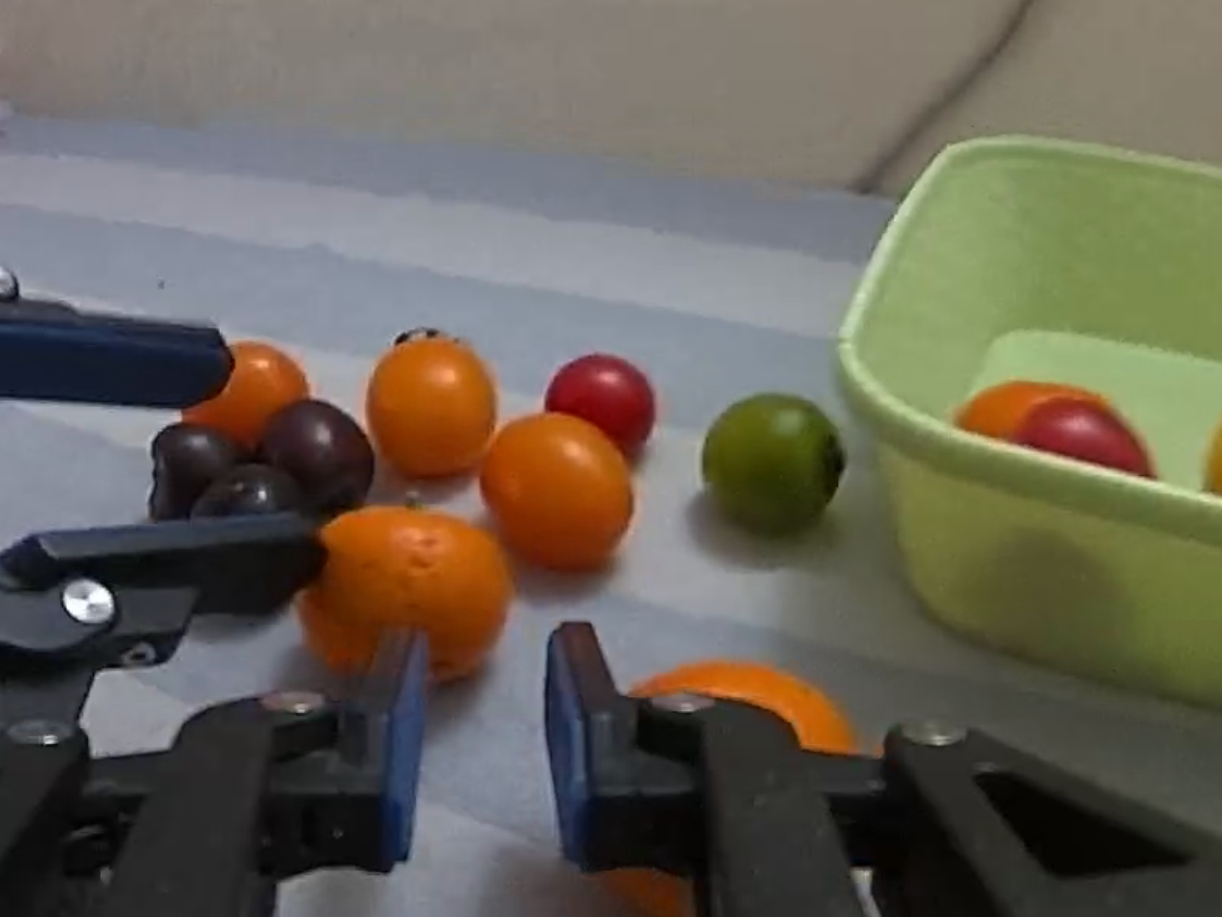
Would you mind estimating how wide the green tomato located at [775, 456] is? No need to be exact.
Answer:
About 1 inch.
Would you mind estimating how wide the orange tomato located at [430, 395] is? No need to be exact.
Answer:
About 1 inch.
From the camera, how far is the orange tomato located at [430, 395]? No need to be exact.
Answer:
About 10 inches.
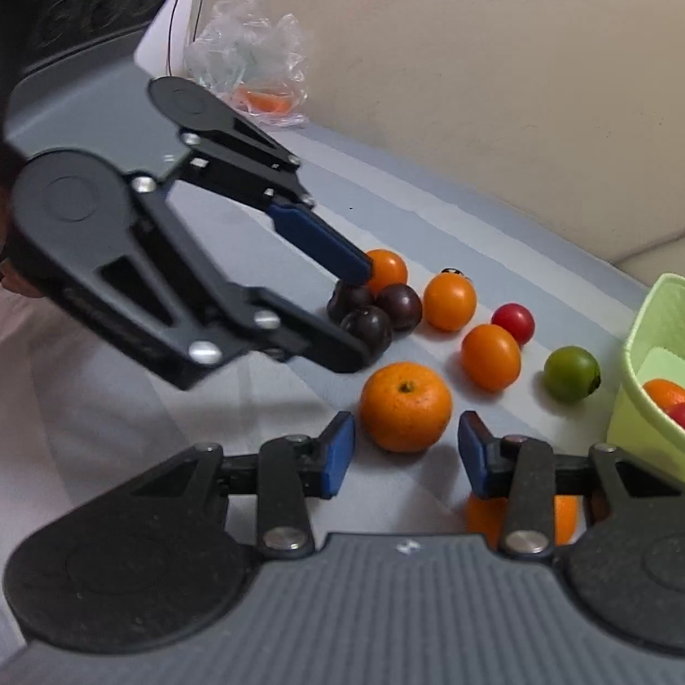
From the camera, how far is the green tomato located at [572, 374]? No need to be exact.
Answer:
About 8 inches.
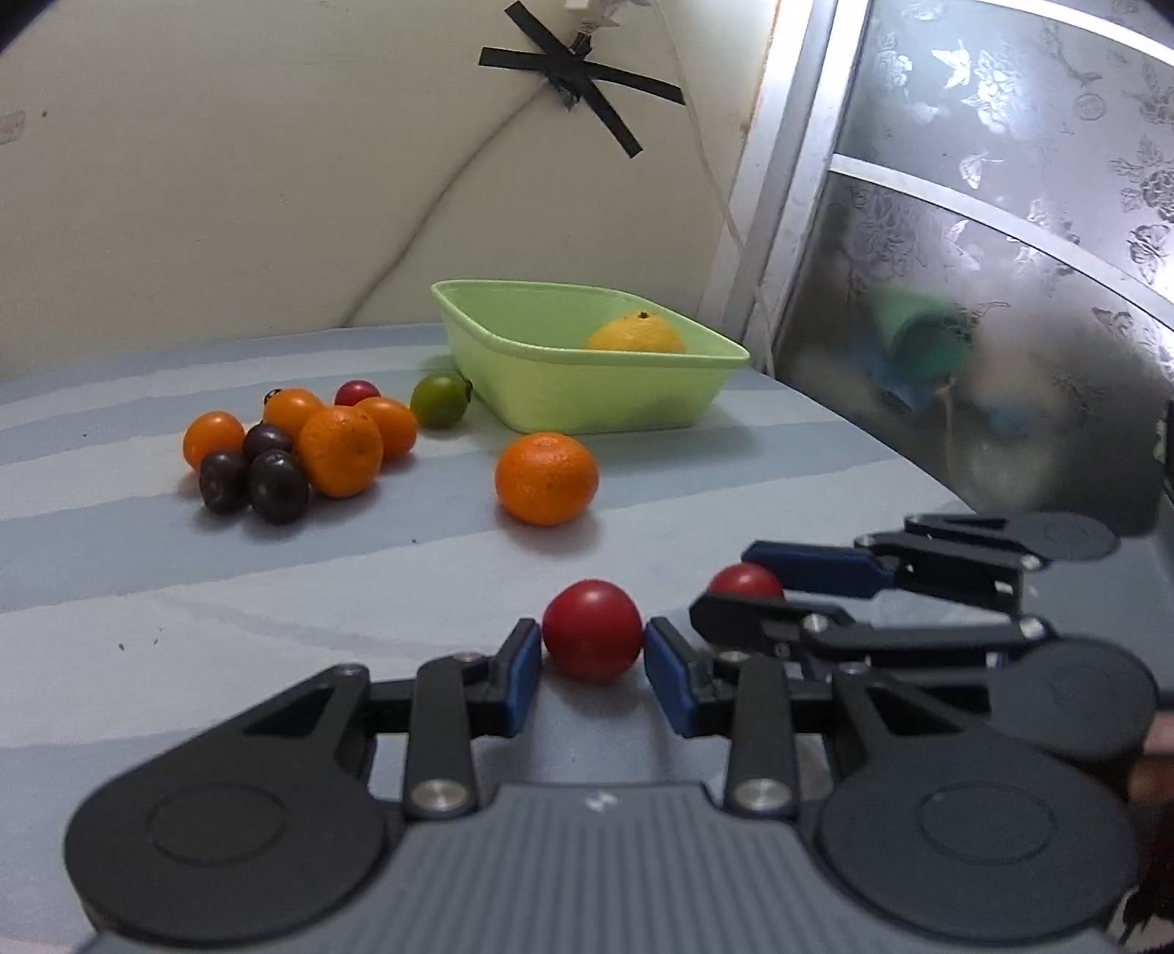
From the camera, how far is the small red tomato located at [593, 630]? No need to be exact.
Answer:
About 6 inches.
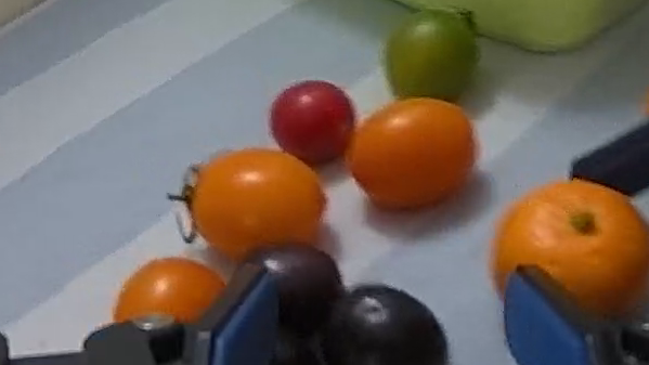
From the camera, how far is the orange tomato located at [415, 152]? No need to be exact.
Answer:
About 8 inches.
